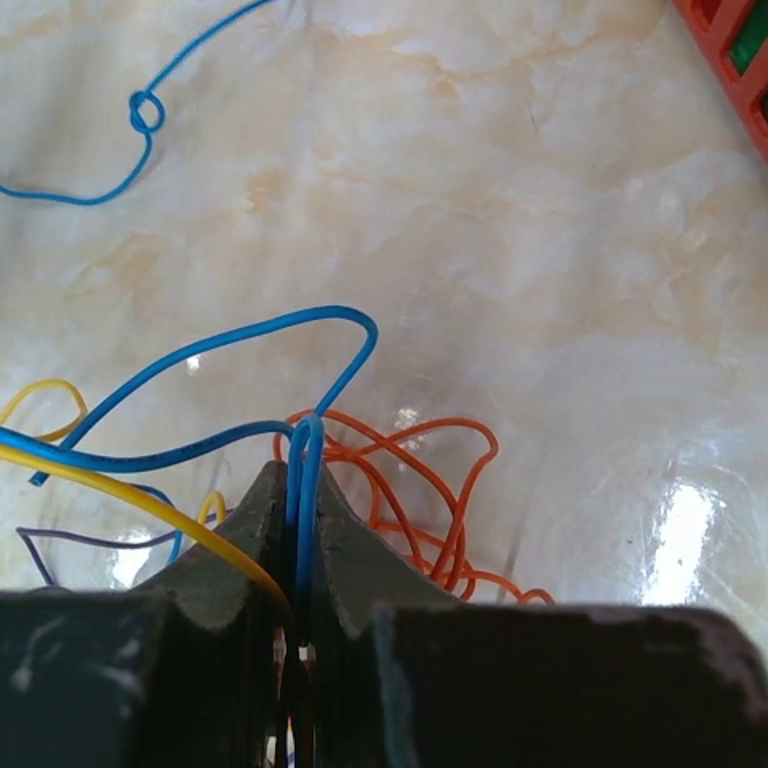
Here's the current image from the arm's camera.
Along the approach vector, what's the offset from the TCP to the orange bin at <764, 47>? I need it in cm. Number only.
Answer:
5.0
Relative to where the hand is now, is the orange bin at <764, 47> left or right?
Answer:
right
